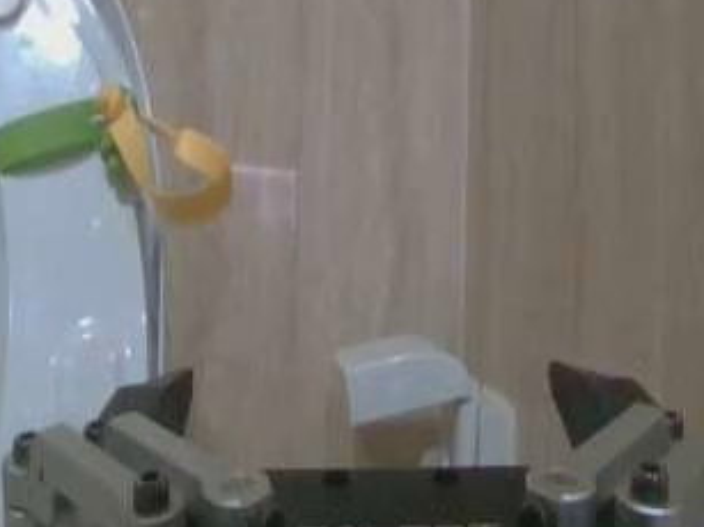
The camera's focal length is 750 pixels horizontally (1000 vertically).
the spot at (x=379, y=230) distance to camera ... 84.1 centimetres
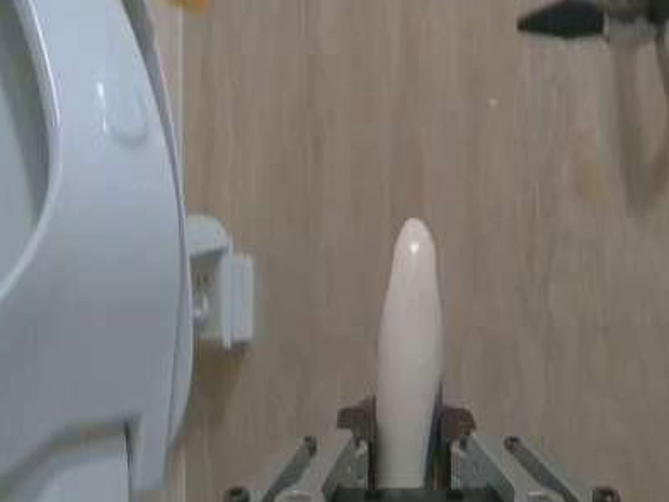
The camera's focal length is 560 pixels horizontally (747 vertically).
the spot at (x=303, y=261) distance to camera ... 74.7 centimetres
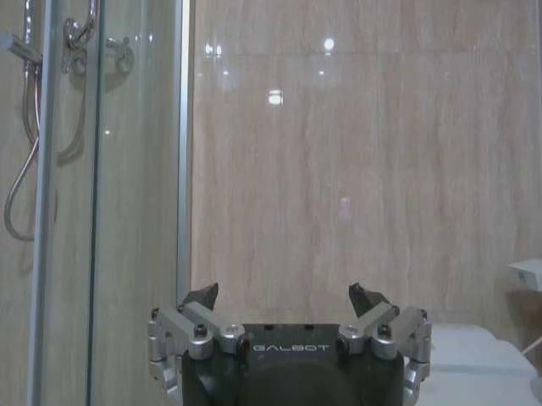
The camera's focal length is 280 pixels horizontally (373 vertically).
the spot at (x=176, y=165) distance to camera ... 86.3 centimetres
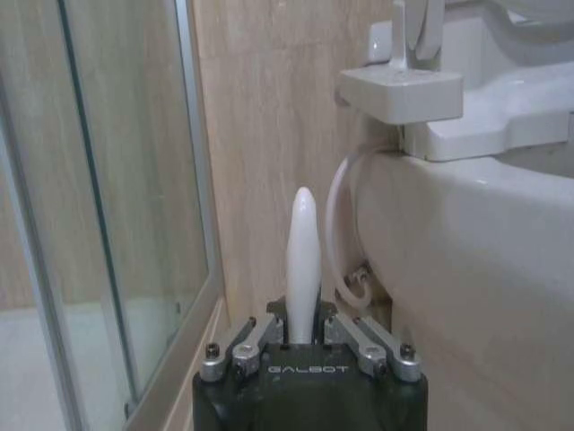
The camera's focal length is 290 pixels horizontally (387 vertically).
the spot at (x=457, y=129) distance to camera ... 35.0 centimetres
